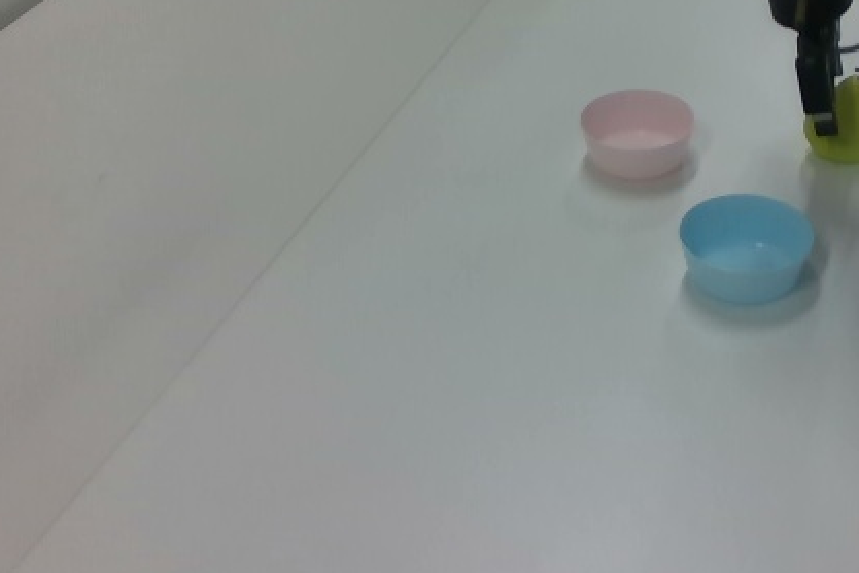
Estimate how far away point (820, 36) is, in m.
1.144
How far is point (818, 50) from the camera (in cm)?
115.2
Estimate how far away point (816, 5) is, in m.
1.124
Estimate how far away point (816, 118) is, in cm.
118.4
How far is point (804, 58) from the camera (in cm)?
113.2
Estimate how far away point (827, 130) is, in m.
1.192
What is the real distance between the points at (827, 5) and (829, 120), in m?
0.115
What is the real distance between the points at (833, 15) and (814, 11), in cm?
1.9
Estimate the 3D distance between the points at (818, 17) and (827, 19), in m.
0.009
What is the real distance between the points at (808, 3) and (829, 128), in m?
0.131
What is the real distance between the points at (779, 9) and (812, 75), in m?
0.068
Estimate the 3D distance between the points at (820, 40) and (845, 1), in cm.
4.1
